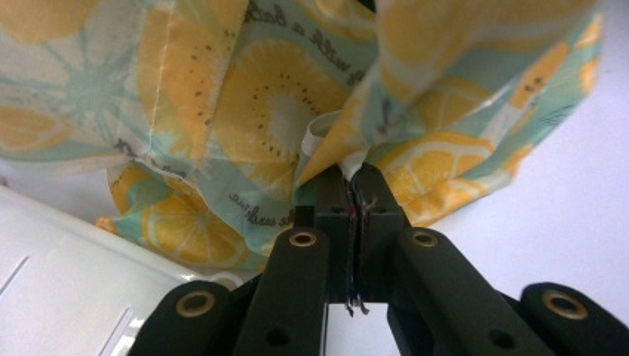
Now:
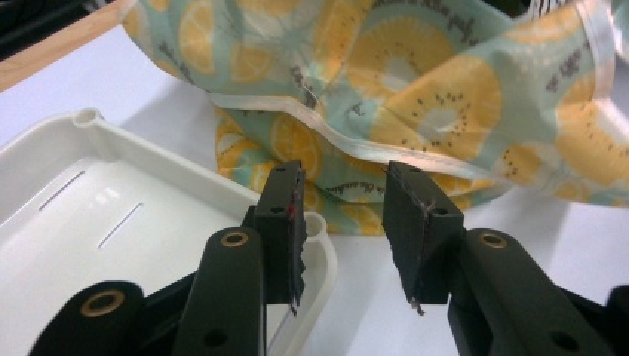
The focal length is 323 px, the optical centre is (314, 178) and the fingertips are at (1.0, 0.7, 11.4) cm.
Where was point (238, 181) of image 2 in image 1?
[124, 235]
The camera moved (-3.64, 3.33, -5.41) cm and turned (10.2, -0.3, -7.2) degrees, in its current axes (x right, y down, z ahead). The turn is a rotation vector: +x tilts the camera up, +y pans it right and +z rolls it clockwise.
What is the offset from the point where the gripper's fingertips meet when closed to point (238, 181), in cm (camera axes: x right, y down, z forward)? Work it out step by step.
Match in image 1: (124, 235)
Lens distortion: small
Without the rotation = (124, 235) rotated by (-10.2, 0.3, 7.2) degrees = (109, 271)
Shift in x = 109 - 238 = -129 px
Pixels from centre = 109 - 314 = -205 px
Depth = (focal length * move right - pixels from centre * move ahead) / shift = (323 * (-3.64) - (-205) * (-5.41)) / (-129) = (-1175.72 - 1109.05) / (-129) = -2284.77 / (-129) = 17.7 cm
Right of the camera = (x - centre x) * depth / focal length = (238 - 314) * 17.7 / 323 = -4.2 cm
Down from the camera = (y - centre y) * depth / focal length = (181 - 178) * 17.7 / 323 = 0.2 cm
From the fingertips = (right, down, depth) - fingertips = (-4.2, 0.2, 17.7) - (1.0, 0.7, 11.4) = (-5.2, -0.5, 6.3) cm
Between the fingers? no
